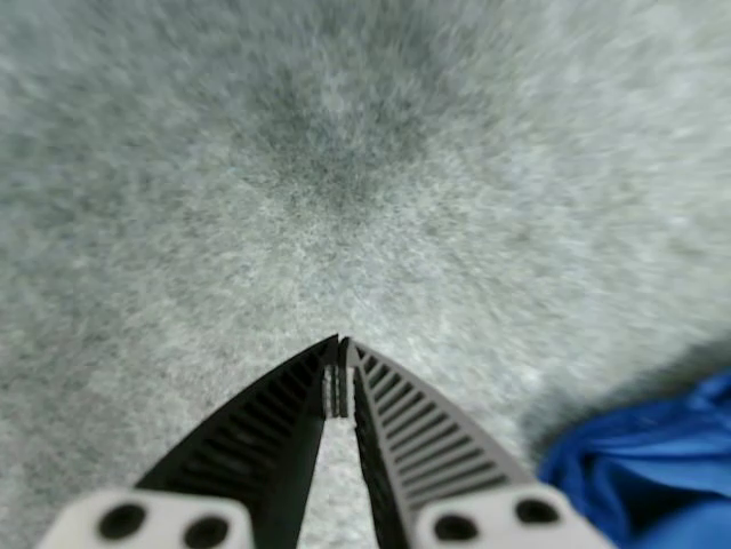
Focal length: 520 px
Query: Measure the blue shirt at (650, 456) to point (427, 366), straight line.
Result: 7.2 cm
Query: Measure point (361, 56) to point (259, 237), straight line.
Result: 5.6 cm
Query: Measure point (210, 193) to point (475, 527), straight line.
Result: 10.6 cm
Query: Measure point (374, 62) to point (273, 487), straight line.
Result: 10.6 cm
Query: Point (475, 527) or the blue shirt at (650, 456): which one is nearer the camera?
Result: point (475, 527)
Query: Give the depth of point (361, 56) relative to the camera.
Result: 13.6 cm
